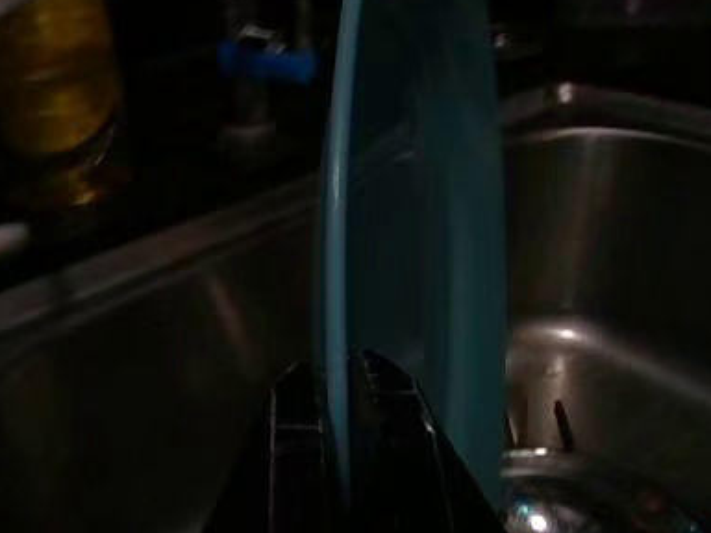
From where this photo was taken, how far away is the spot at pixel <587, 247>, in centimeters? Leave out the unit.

57.5

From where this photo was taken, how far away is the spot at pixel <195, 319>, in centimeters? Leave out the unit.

42.6

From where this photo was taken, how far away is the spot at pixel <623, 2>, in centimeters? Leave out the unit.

65.9

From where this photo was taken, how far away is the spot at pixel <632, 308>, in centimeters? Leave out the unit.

57.8

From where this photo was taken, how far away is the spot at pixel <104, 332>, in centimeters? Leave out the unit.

38.9

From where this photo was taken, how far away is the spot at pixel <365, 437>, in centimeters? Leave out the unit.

8.1

